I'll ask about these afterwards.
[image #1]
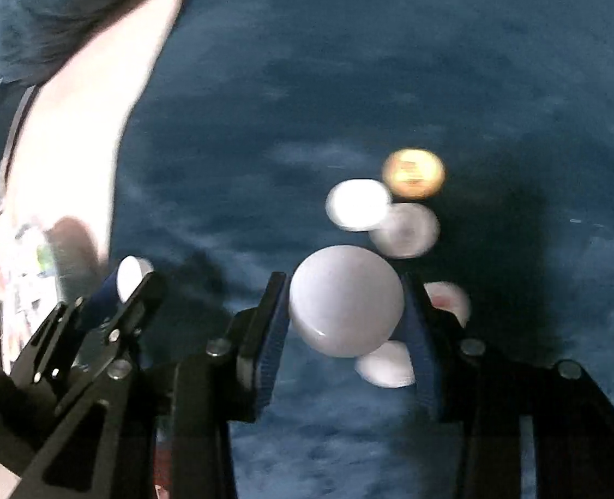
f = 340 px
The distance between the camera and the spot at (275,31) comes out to 24.9 cm.
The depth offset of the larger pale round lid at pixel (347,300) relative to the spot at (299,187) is -12.2 cm.
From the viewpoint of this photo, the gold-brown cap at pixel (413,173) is 18.3 cm away.
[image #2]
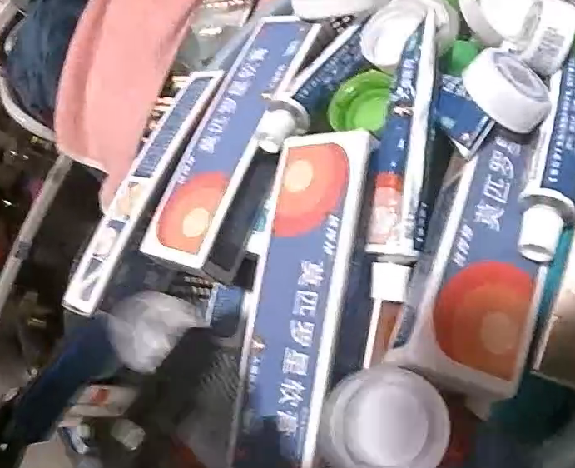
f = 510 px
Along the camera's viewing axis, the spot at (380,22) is 20.6 cm out.
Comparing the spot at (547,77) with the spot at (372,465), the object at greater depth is the spot at (547,77).
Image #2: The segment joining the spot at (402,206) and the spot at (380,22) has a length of 9.5 cm.
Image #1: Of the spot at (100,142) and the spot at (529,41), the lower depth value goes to the spot at (529,41).
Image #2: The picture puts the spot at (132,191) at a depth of 22.5 cm.
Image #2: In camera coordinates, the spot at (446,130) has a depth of 16.1 cm.
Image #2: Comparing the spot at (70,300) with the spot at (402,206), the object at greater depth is the spot at (70,300).
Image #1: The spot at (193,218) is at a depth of 27.2 cm.
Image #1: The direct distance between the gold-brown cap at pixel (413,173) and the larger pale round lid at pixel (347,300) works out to 10.8 cm.
